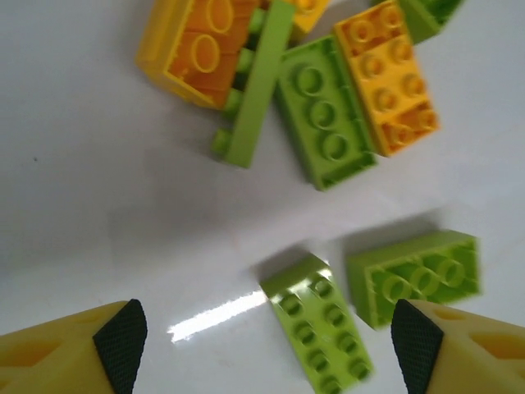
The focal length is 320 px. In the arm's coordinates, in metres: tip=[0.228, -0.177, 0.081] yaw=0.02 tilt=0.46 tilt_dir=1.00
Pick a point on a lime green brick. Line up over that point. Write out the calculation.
Lime green brick: at (324, 324)
Spot straight below the gripper: (232, 261)
Gap right in the picture ≈ 0.039 m
Gap up in the picture ≈ -0.029 m
Picture right, in the arm's axes = (cos(yaw), sin(yaw)) = (cos(0.02), sin(0.02)) = (1.000, 0.020)
Picture up, in the arm's axes = (-sin(yaw), cos(yaw)) = (-0.020, 1.000)
Move = gap right × picture right + gap up × picture up = 0.039 × (1.000, 0.020) + (-0.029) × (-0.020, 1.000) = (0.040, -0.028) m
Goal = tip + move = (0.228, -0.177) + (0.040, -0.028) = (0.268, -0.205) m
Length of the move = √(0.040² + (-0.028)²) = 0.049 m
Lined up already (within 0.02 m)? 0.049 ≥ 0.02, so no
